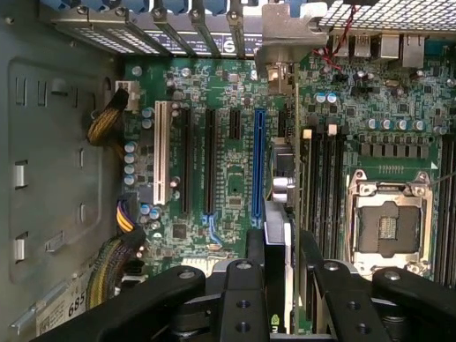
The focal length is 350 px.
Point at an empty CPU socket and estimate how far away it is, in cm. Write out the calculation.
Position in the image: (387, 226)
Edges: (347, 223), (431, 226)
Span in the image = √((431 - 347)² + (226 - 223)²) = 84 px
Real span ≈ 7.4 cm
Distance from the camera = focal length × real span / span in the image = 350 × 7.4 / 84 = 30.8 cm
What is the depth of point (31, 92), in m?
0.182
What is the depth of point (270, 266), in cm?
13.2
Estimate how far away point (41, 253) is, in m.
0.196
